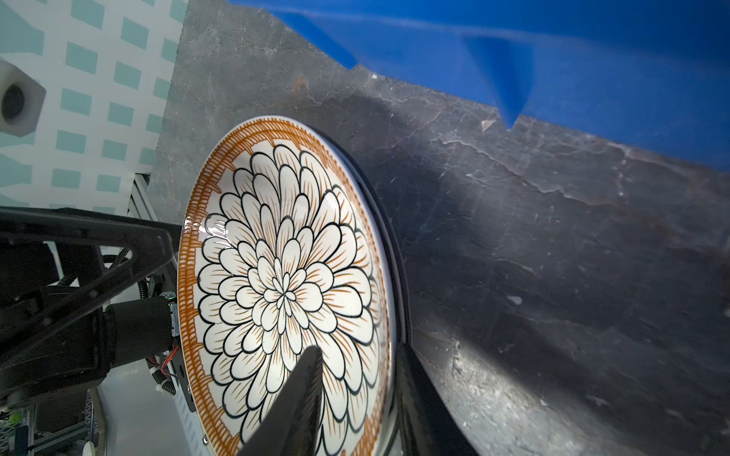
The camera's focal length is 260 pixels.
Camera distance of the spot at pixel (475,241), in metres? It's 0.123 metres away.
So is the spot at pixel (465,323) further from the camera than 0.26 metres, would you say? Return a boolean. false
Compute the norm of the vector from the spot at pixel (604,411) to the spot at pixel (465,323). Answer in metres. 0.053 metres or so.
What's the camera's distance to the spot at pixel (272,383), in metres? I'd say 0.176 metres.
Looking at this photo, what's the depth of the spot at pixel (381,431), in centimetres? I'd estimate 9.1 centimetres.
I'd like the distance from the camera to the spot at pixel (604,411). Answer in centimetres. I'd say 9.5 centimetres.
